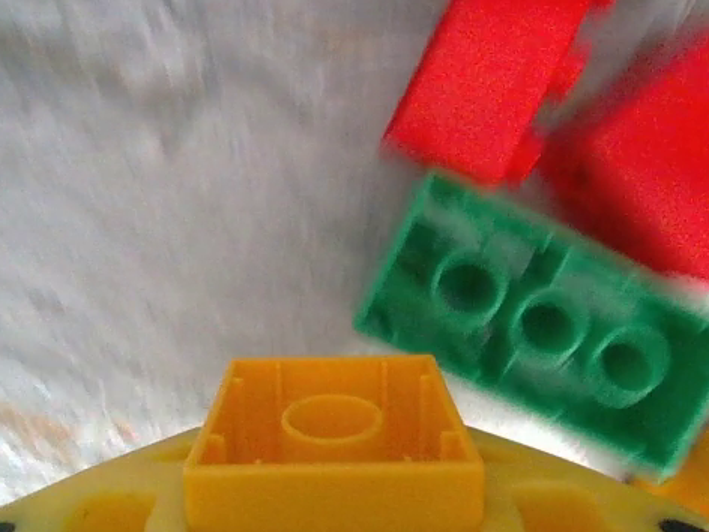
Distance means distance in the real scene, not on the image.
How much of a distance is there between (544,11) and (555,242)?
3.8 centimetres

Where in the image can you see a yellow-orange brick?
(335, 459)

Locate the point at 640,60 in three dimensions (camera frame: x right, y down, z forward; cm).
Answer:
(5.9, -4.2, 12.2)

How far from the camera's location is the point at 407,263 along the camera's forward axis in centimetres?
11.0

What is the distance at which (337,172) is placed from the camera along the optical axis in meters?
0.124

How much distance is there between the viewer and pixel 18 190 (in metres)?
0.122

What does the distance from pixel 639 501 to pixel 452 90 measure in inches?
2.41

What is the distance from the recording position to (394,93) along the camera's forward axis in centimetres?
12.2

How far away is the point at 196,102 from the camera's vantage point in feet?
0.398

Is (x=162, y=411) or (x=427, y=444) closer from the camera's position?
(x=427, y=444)

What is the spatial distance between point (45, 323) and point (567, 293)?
0.353ft

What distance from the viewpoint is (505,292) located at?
4.14 inches

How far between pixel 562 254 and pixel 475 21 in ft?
0.139

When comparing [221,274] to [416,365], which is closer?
[416,365]

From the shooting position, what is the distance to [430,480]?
0.056m

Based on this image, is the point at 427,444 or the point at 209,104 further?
the point at 209,104

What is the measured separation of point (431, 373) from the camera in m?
0.081

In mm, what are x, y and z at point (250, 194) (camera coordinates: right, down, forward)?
(-22, -15, 124)
